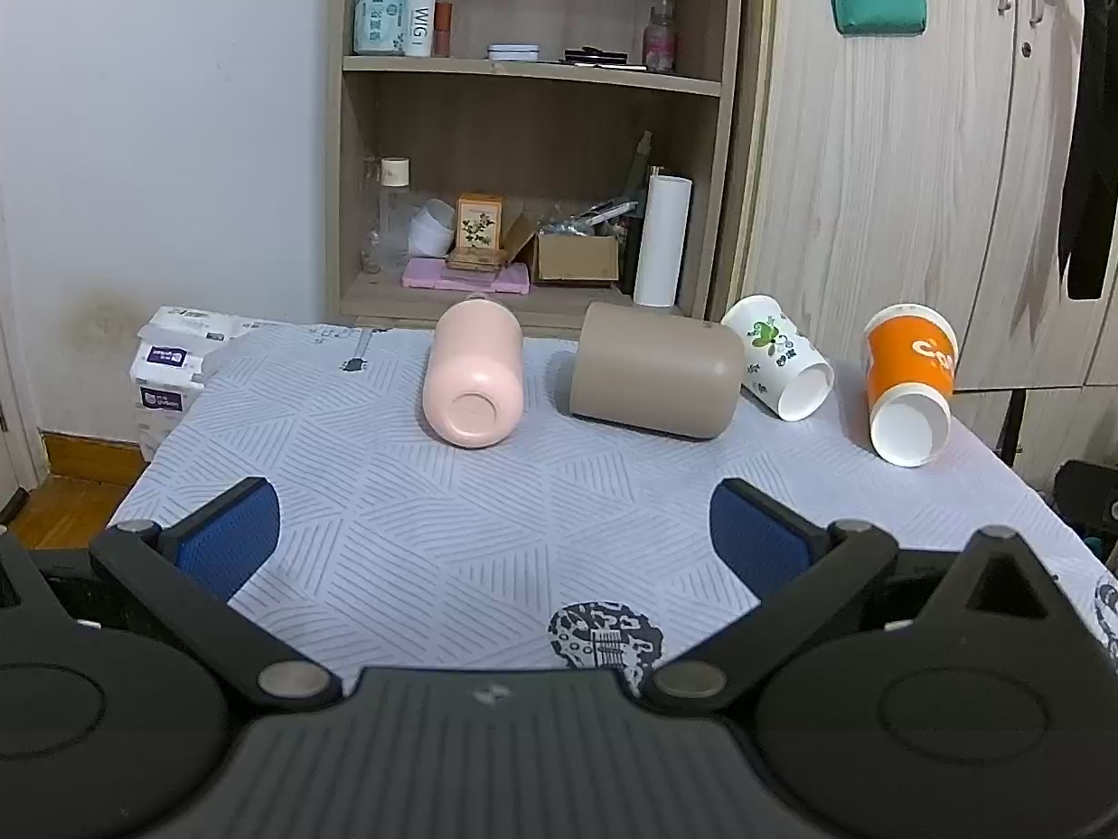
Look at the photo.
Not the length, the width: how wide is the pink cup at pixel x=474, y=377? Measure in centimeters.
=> About 5.7 cm across.
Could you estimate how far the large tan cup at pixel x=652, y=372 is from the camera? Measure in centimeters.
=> Somewhere near 40.3 cm.
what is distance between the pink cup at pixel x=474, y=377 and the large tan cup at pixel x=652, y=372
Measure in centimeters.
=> About 11.1 cm, straight-line.
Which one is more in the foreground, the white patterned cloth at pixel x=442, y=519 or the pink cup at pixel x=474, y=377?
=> The white patterned cloth is closer.
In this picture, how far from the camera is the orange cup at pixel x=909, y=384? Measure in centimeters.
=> Estimated at 39.2 cm.
